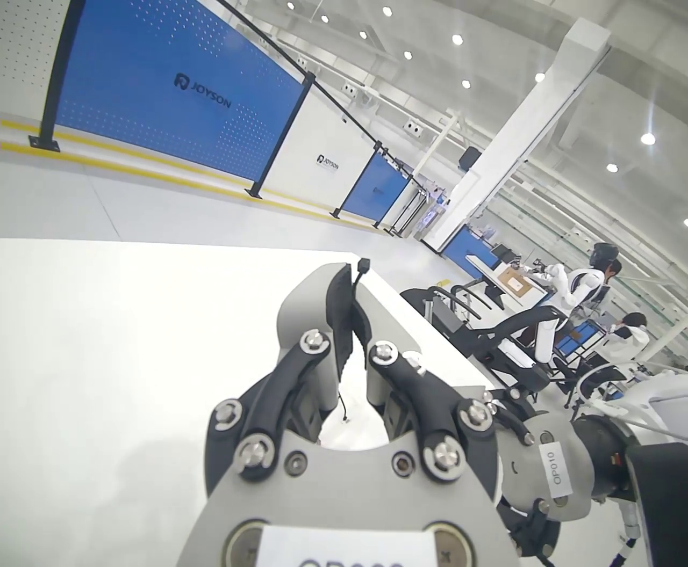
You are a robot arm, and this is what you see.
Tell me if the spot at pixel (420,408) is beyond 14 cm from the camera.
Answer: no
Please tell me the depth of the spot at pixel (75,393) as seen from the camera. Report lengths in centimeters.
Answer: 19.1
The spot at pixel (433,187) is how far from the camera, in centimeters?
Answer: 488.9
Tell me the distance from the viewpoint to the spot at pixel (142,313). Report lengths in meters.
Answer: 0.281
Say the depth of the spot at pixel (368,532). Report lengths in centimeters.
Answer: 4.7
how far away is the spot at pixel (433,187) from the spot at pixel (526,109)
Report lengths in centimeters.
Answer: 185.2
